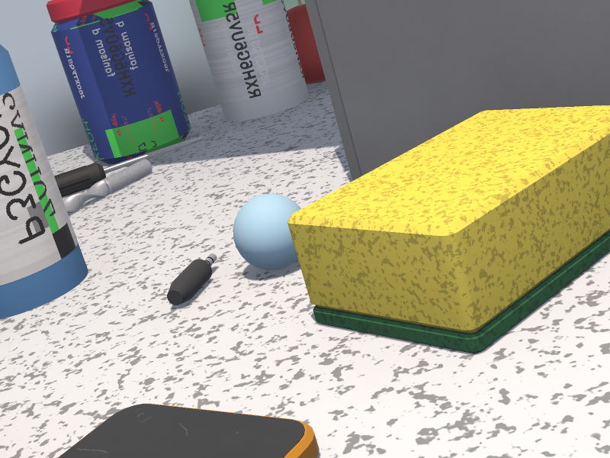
What is the direct line distance between the ball near (266, 231) and the point at (545, 61), in meters?

0.126

What is the direct line distance between the point at (301, 11) and the screwdriver near (97, 172), in meters?

0.221

What is the direct line distance between the point at (605, 110) and the sponge near (462, 228), in meters?

0.098

